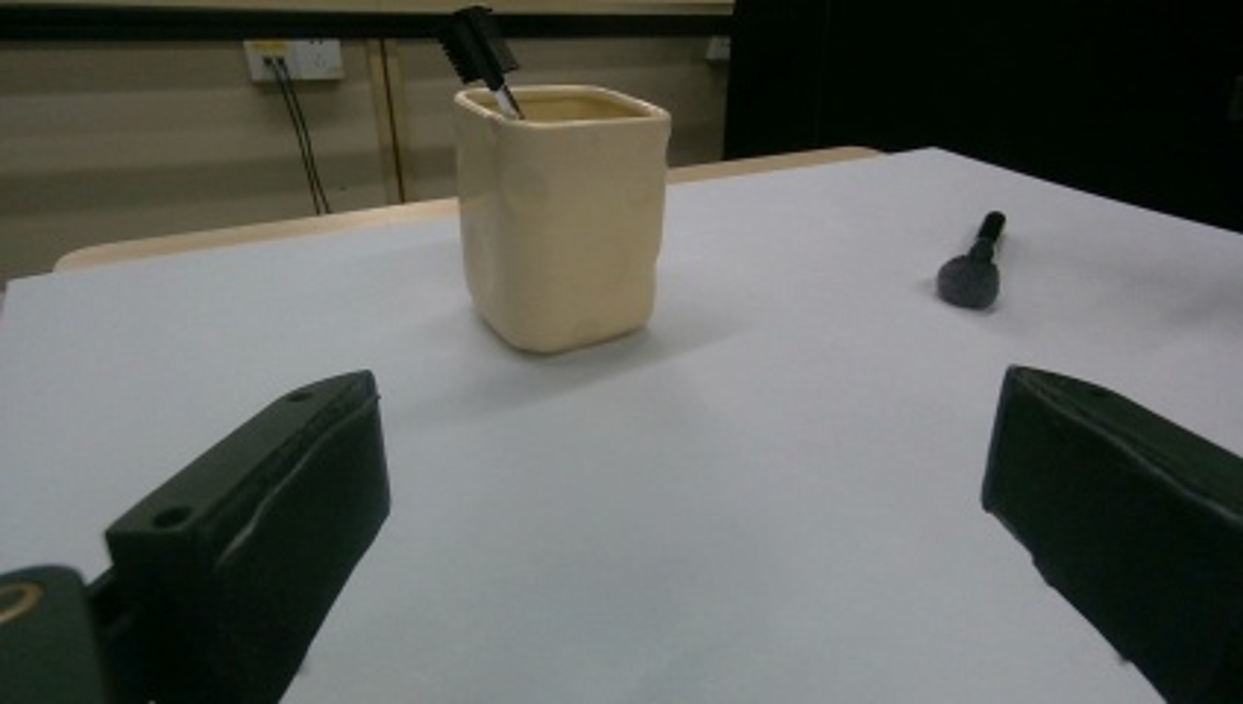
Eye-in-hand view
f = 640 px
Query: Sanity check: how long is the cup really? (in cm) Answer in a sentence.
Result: At its longest, the cup measures roughly 13.4 centimetres.
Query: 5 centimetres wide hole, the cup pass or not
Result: No
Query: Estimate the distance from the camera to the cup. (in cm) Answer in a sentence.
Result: The cup sits 26.6 centimetres from the camera.
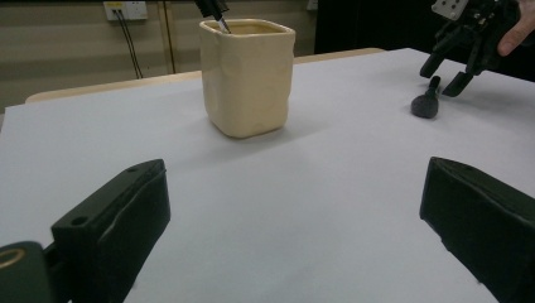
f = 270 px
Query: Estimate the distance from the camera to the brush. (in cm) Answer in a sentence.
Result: The brush sits 36.3 centimetres from the camera.
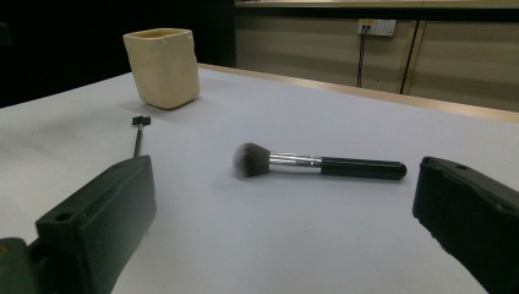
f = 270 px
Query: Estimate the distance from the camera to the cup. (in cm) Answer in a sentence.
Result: The cup sits 37.4 centimetres from the camera.
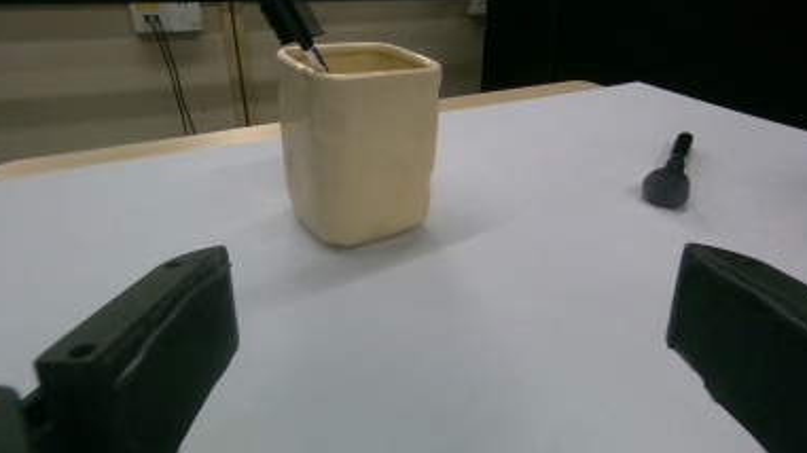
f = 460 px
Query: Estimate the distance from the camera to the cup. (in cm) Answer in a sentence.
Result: The cup sits 25.2 centimetres from the camera.
